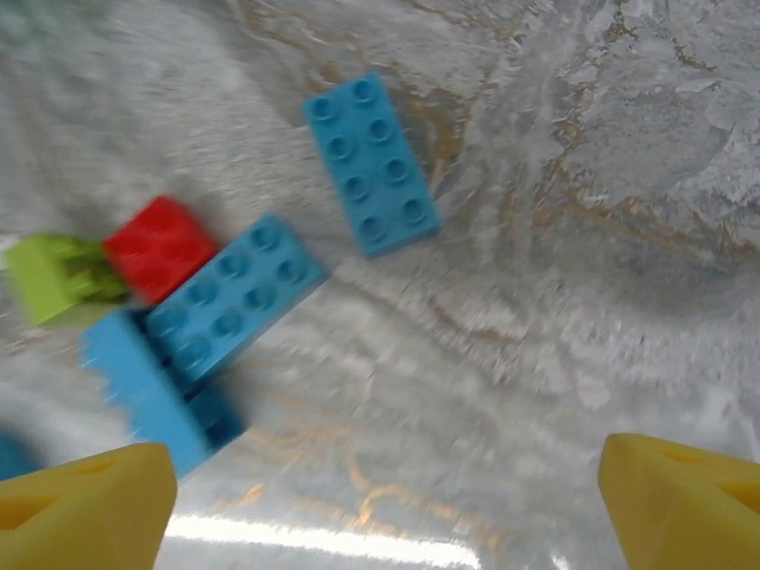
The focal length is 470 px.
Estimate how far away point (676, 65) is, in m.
0.182
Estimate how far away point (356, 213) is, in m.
0.172
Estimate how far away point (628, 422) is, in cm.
17.8
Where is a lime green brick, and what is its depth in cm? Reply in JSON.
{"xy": [64, 279], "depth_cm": 16.9}
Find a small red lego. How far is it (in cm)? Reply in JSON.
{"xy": [162, 246], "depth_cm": 17.9}
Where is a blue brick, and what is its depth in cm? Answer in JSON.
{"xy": [365, 149], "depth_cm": 17.2}
